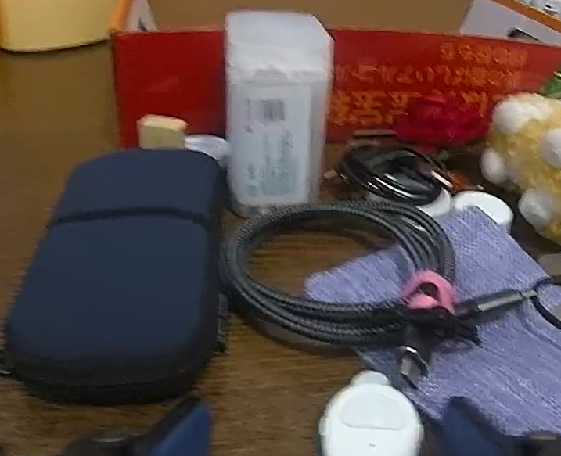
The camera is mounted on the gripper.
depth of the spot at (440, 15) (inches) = 20.9
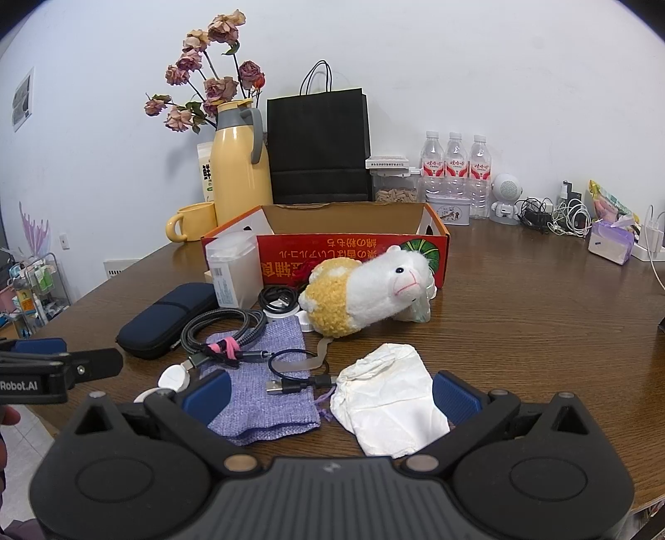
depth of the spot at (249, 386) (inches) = 9.2
